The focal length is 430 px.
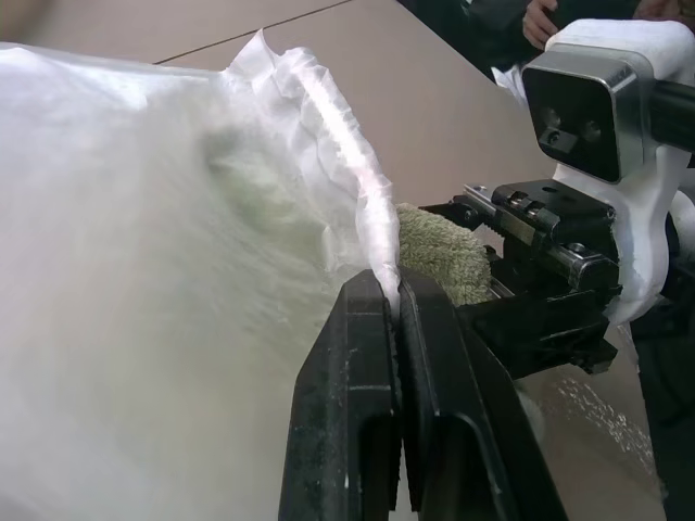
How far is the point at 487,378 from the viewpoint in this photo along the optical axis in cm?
6.2

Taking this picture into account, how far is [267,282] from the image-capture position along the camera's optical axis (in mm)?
126

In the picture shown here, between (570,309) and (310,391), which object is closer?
(310,391)

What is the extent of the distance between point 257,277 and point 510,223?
0.090 meters

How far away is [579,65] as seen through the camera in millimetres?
123

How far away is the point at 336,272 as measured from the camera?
11.8cm

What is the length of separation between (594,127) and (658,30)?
32 millimetres

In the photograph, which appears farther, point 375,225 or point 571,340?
point 571,340

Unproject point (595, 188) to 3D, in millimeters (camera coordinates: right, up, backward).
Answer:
(90, 27, -154)

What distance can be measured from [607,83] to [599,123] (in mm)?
13

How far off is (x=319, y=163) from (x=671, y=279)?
148mm

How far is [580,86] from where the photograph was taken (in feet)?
0.400

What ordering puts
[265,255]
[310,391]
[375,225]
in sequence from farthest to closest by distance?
[265,255] > [375,225] > [310,391]

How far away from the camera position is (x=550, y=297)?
0.454 feet

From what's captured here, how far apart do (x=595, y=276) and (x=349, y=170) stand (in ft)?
0.301

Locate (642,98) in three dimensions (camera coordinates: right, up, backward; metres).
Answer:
(0.083, 0.046, -0.120)

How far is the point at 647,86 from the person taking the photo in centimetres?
11.9

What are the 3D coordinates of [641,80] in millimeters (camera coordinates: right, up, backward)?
(82, 50, -117)

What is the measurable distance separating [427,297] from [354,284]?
0.014 metres

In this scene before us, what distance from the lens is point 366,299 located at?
74mm

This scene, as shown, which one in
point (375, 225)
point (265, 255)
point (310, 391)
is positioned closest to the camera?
point (310, 391)

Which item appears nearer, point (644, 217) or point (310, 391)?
point (310, 391)

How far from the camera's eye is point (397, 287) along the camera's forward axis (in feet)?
0.266
